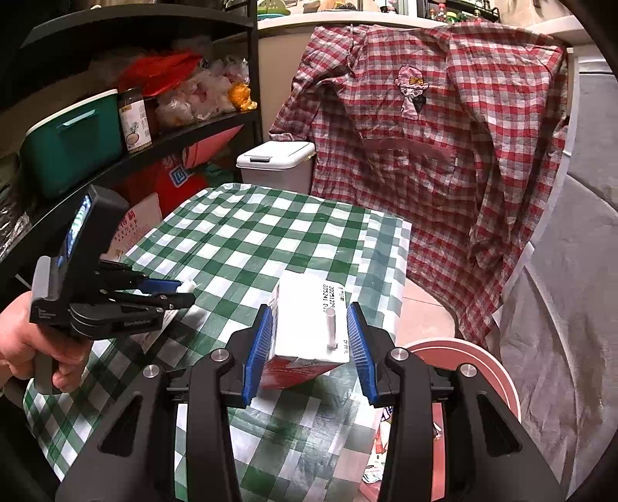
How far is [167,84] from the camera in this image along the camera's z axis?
1.341 feet

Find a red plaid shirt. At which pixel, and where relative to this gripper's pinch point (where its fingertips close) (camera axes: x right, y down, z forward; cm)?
(425, 155), offset (29.5, -28.7, 38.6)

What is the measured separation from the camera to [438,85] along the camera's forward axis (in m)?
0.394

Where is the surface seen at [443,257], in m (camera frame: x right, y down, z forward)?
(0.388, 0.011, 0.604)

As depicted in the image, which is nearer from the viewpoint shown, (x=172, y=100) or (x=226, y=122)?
(x=172, y=100)

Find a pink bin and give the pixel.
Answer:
(498,371)

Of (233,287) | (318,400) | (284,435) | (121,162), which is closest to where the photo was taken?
(284,435)

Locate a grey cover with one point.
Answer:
[572,270]

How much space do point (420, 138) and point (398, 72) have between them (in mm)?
201

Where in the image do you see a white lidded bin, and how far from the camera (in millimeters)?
(274, 158), 623 millimeters

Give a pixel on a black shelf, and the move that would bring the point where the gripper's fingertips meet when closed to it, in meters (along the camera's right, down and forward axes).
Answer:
(155, 143), offset (-0.359, -0.292, 0.294)

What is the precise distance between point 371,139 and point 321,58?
30.7 centimetres

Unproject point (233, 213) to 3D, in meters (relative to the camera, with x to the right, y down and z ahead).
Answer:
(-0.150, -0.079, 0.451)

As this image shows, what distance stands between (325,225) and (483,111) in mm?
394

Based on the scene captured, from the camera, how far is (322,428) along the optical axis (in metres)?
0.173

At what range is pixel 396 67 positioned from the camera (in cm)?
46.3

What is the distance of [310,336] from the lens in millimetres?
110

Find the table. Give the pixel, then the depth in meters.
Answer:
(251,239), 0.388 meters

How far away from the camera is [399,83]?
48.7 cm

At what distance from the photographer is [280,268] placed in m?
0.337

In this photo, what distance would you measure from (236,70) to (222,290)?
0.791 metres

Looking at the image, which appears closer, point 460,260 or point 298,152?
point 460,260

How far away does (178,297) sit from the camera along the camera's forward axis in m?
0.214
